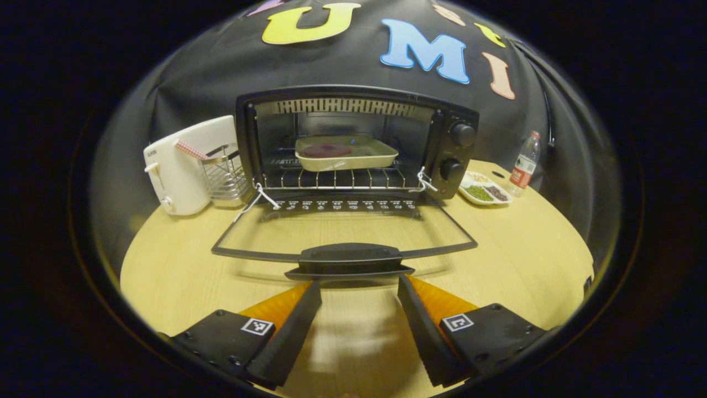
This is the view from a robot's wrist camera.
### How far away does the spot at x=286, y=226 sit from the point where this was shot? Measure in inches.
Around 9.8 inches.

### How far away from the viewer does the spot at x=502, y=212 sit? Measure in inches.
Around 11.6 inches.

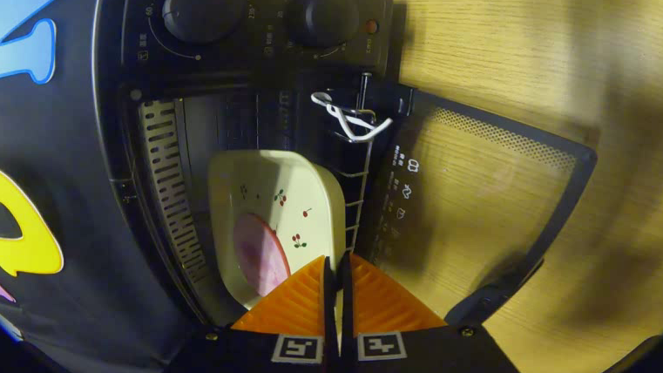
### How far away does the spot at x=451, y=245 sit from the point where this was shot? Measure in inches.
Around 6.5 inches.

### How far away from the viewer does the spot at x=555, y=40 sit? Measure in inches.
Around 3.6 inches.

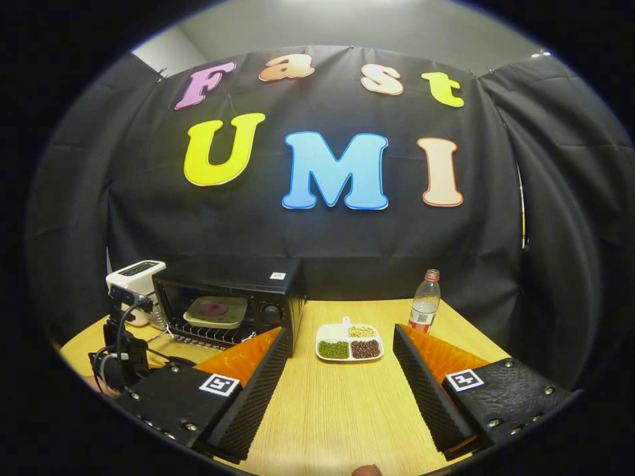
### How far away does the spot at x=342, y=211 sit from the point where this was shot? Measure in inches.
Around 24.6 inches.

### How far away from the viewer does the spot at x=192, y=123 sit? Measure in inches.
Around 23.1 inches.

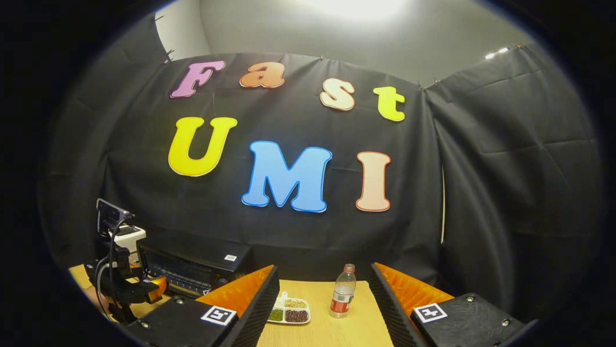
### How far away does the spot at x=402, y=169 sit from the point where this was shot? Measure in inches.
Around 30.8 inches.

### How far away from the viewer does the spot at x=412, y=136 sit? Measure in inches.
Around 33.0 inches.

